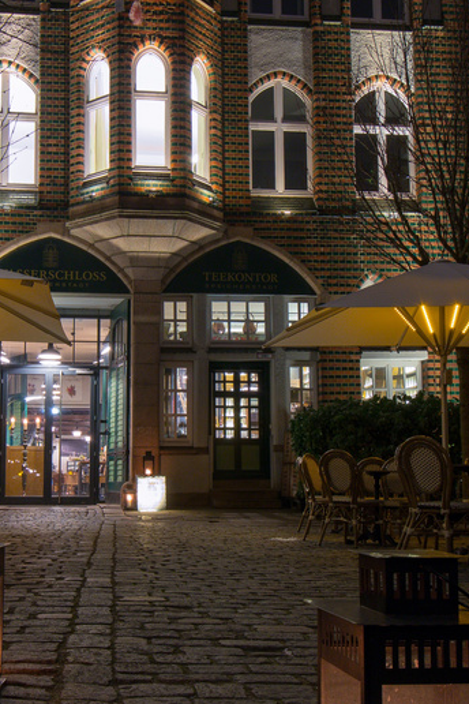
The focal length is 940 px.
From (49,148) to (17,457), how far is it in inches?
227

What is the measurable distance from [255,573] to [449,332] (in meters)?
3.01

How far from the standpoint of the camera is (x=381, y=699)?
5.98 ft

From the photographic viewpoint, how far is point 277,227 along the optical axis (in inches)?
663

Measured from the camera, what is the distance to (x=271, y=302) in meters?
17.3

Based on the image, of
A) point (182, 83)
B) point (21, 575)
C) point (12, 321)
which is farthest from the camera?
point (182, 83)

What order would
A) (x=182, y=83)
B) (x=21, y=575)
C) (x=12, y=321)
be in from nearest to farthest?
(x=21, y=575)
(x=12, y=321)
(x=182, y=83)

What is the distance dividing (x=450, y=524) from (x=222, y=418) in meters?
9.69

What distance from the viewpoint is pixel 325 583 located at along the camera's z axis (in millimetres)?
6693

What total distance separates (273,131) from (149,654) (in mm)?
14245

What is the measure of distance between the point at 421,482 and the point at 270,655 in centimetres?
389

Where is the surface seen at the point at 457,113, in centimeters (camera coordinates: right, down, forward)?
(289, -311, 1273)

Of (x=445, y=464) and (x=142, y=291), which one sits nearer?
(x=445, y=464)

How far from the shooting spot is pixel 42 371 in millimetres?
17498

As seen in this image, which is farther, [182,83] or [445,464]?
[182,83]

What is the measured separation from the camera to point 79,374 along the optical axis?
58.3ft

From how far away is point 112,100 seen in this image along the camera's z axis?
15535mm

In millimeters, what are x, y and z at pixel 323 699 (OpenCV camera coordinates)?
(200, 789, 2153)

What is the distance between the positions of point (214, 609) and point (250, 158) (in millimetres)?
12521

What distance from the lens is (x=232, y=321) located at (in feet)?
56.5

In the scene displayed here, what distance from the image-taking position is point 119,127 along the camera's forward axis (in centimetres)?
1538

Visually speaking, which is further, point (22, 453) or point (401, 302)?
point (22, 453)

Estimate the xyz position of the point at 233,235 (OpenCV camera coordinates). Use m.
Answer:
(-0.03, -2.04, 16.62)
